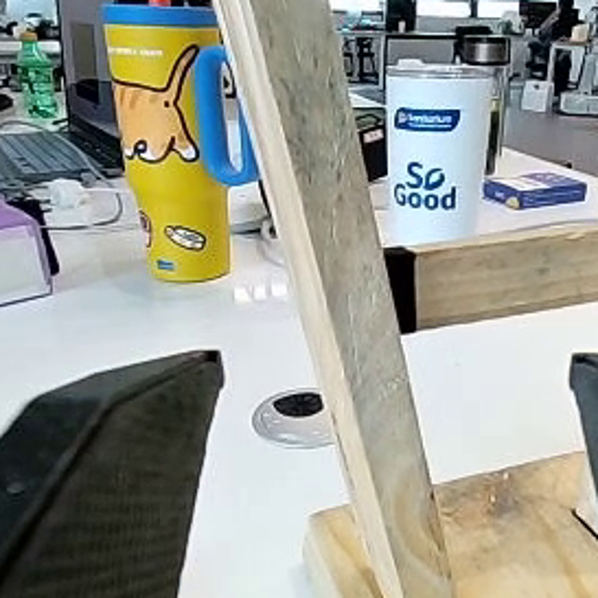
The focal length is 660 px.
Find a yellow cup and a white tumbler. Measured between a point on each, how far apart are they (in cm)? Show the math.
Yellow cup: pixel (152, 42), depth ≈ 48.3 cm
White tumbler: pixel (434, 104), depth ≈ 50.5 cm
Offset across the image ≈ 21.1 cm
Depth offset = 50.5 − 48.3 = 2.2 cm
Total distance = √(offset across the image² + depth offset²) = √(21.1² + 2.2²) = 21.2 cm
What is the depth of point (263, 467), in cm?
32.8
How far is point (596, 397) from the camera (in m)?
0.091
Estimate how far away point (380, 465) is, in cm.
19.0
